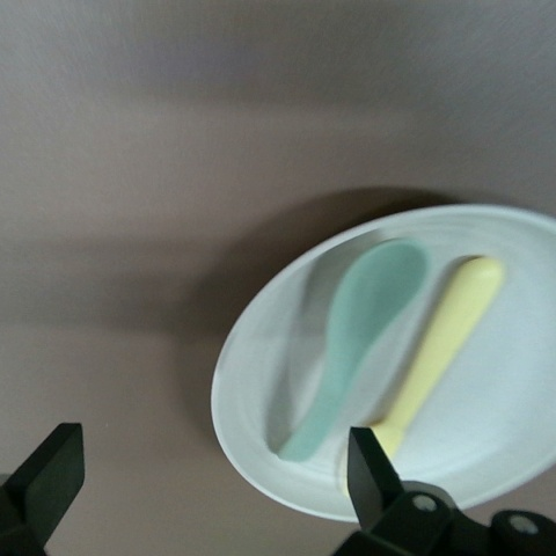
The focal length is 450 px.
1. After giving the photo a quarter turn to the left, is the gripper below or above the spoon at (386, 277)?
below
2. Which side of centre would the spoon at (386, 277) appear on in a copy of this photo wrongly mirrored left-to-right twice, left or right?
right
